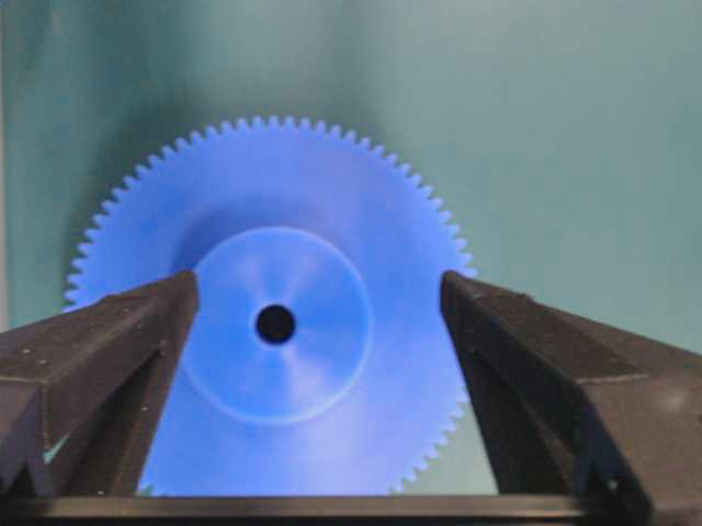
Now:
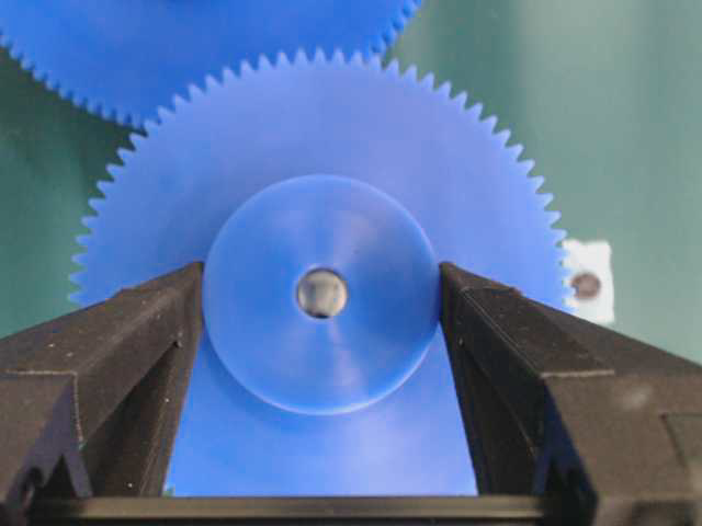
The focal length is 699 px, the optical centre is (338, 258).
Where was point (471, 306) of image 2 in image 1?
on the gripper
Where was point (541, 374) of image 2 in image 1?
on the gripper
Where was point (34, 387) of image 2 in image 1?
on the gripper
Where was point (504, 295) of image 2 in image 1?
on the gripper
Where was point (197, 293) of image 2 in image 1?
moved
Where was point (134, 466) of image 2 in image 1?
on the gripper
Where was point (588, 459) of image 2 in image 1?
on the gripper
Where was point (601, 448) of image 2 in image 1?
on the gripper
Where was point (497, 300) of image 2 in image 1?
on the gripper
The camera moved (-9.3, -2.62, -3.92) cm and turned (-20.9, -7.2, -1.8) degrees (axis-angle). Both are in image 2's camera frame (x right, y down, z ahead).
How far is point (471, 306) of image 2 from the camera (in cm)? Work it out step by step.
Same point in image 1: it moves with the camera, so can't triangulate
Estimated depth ≈ 12.3 cm
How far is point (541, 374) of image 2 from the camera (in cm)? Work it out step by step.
Same point in image 1: it moves with the camera, so can't triangulate
Estimated depth ≈ 8.6 cm
